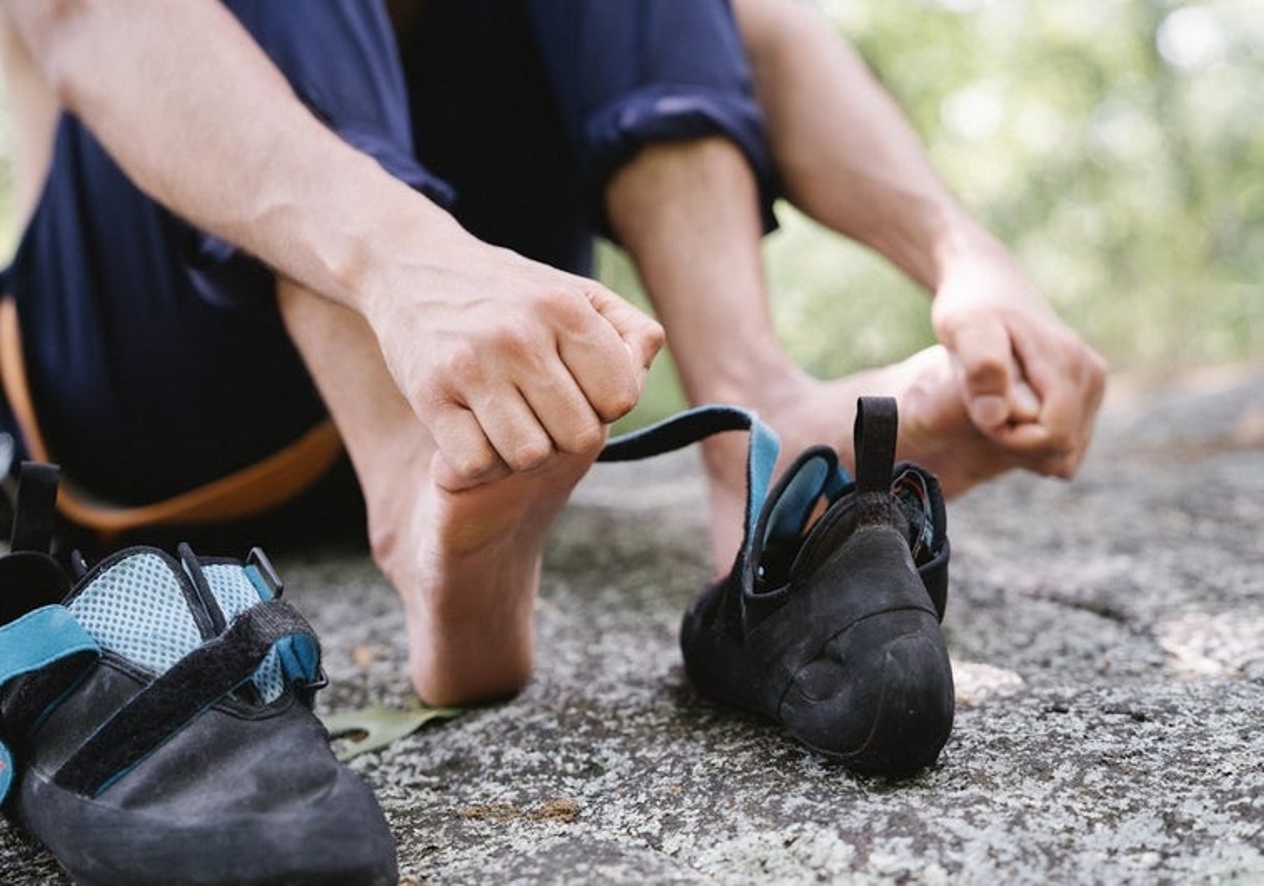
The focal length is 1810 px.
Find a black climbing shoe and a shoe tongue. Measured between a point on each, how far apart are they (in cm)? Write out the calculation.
Black climbing shoe: pixel (829, 594), depth ≈ 72.4 cm
Shoe tongue: pixel (167, 609), depth ≈ 68.4 cm
Gap across the image ≈ 25.4 cm
Depth gap = 72.4 - 68.4 = 4.0 cm
Straight-line distance = sqrt(gap across the image^2 + depth gap^2) = sqrt(25.4^2 + 4.0^2) = 25.7 cm
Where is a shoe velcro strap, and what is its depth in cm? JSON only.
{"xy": [179, 698], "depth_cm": 64.9}
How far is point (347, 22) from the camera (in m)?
0.879
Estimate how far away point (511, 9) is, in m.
1.083
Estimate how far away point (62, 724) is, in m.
0.665
